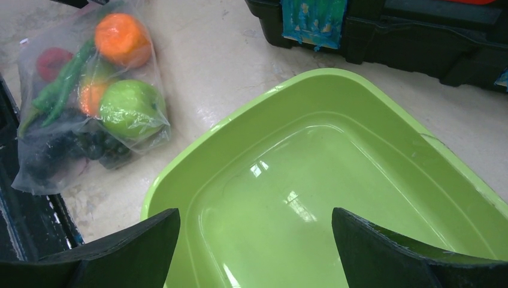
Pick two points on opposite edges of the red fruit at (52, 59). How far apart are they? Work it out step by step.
Actual size ≈ 5.6 cm
Endpoints: (40, 76), (61, 49)
Size in the image = sqrt((61 - 40)^2 + (76 - 49)^2) = 34 px
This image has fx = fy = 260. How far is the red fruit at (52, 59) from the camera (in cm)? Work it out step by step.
Distance from the camera = focal length * actual size / size in the image = 260 * 5.6 / 34 = 42.8 cm
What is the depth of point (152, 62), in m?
0.401
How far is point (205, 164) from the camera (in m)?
0.298
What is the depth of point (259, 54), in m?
0.388
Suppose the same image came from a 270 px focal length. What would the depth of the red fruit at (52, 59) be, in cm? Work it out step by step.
Distance from the camera = focal length * actual size / size in the image = 270 * 5.6 / 34 = 44.5 cm
